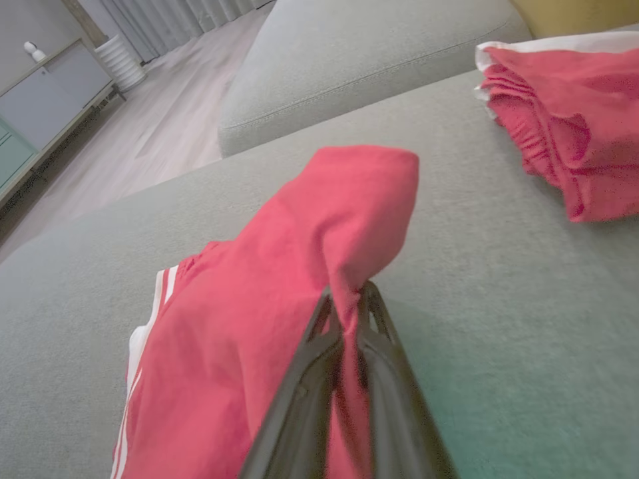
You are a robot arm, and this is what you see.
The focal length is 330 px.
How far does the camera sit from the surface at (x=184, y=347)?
5.8 inches, roughly.

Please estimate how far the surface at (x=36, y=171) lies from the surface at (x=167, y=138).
Around 50.1 inches.

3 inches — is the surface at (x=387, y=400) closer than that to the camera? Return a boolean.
true

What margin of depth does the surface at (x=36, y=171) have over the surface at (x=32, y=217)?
Just about 17.6 inches.

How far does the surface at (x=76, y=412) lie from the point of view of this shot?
The camera is 9.3 inches from the surface at (x=76, y=412).

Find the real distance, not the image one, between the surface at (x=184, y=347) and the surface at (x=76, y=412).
roughly 6.5 inches

